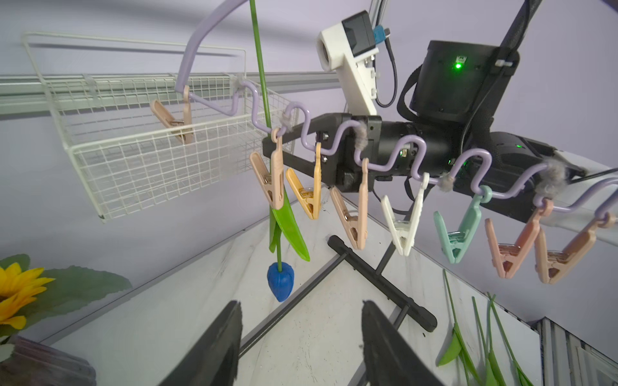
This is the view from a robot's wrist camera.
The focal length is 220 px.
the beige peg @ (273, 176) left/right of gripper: Left
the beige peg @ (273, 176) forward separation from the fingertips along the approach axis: 13.4 centimetres
